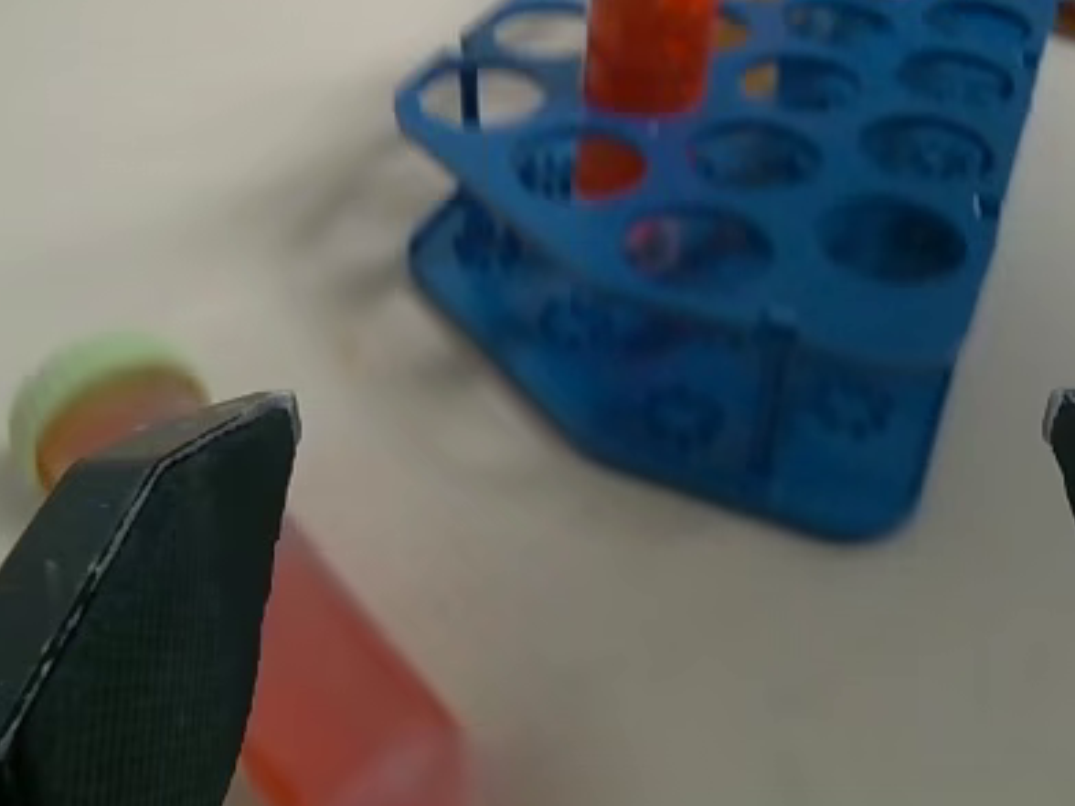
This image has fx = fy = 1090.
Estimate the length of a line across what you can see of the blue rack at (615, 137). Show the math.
Physical size: about 13.0 cm
Edge pixels: (403, 82), (995, 237)
Size in the image = sqrt((995 - 403)^2 + (237 - 82)^2) = 612 px
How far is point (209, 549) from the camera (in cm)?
8.0
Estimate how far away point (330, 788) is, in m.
0.15
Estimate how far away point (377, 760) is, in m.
0.15
